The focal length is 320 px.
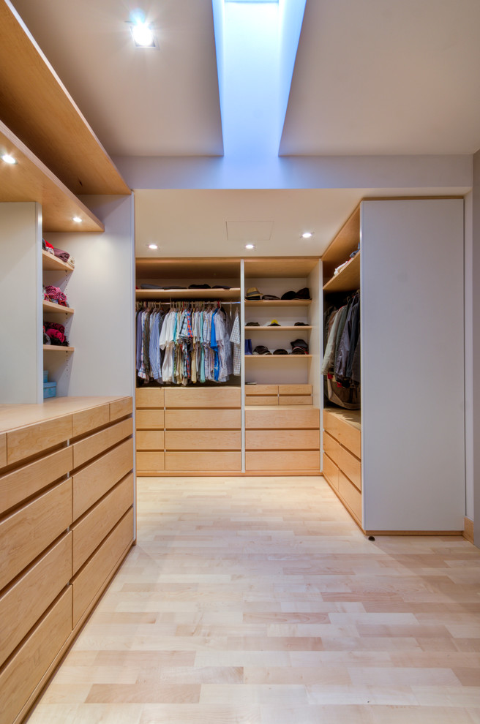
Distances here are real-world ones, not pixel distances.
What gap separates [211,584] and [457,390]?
1.90 m

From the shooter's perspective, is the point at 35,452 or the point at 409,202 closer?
the point at 35,452

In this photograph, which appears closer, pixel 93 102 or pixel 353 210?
pixel 93 102

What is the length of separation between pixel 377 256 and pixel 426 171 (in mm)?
561

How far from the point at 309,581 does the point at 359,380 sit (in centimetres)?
130

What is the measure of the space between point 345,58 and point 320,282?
197cm

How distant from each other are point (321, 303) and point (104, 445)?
2.39m

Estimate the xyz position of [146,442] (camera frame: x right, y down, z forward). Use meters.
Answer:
(-0.95, 0.82, 3.26)

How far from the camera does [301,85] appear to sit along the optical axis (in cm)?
146

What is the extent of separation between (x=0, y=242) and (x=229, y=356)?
216 centimetres

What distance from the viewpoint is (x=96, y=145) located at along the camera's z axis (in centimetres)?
155

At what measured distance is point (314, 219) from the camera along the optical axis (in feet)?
7.89

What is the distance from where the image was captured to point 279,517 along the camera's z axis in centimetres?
239

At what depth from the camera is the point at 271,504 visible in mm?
2619

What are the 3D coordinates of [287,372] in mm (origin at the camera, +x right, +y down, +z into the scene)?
(555, 125, 3783)

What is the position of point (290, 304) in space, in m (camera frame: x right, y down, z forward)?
(0.57, -0.65, 3.63)

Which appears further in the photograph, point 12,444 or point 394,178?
point 394,178

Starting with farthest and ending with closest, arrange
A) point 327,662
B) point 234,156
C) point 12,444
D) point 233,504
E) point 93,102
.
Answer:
point 233,504, point 234,156, point 93,102, point 327,662, point 12,444

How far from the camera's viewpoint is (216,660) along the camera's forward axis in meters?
1.21

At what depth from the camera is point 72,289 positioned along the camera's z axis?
78.0 inches

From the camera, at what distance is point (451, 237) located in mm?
2100

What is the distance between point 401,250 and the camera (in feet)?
6.93

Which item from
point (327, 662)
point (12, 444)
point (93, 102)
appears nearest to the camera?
point (12, 444)
